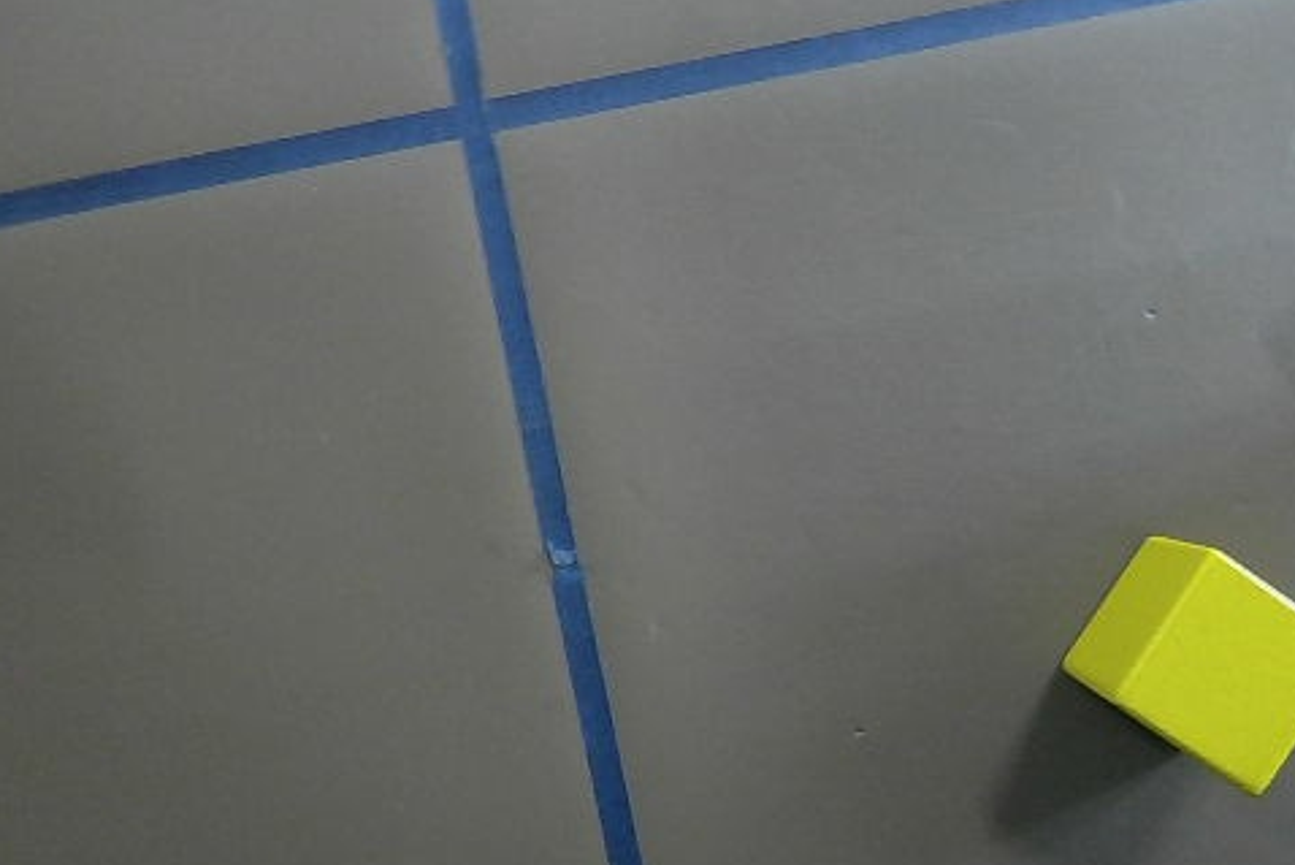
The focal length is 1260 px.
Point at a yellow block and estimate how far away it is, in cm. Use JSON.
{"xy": [1193, 641], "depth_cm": 31.5}
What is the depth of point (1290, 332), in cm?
36.2
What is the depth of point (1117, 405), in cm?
36.0
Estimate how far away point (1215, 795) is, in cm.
36.7
